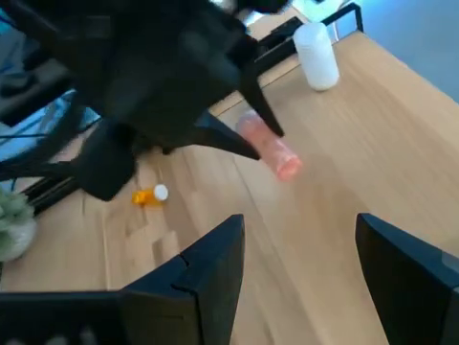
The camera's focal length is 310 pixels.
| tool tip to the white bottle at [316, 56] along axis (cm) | 21.7 |
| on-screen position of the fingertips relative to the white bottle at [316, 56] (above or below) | below |
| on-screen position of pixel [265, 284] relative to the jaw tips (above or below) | below |
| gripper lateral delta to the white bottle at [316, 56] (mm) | right: 27 |
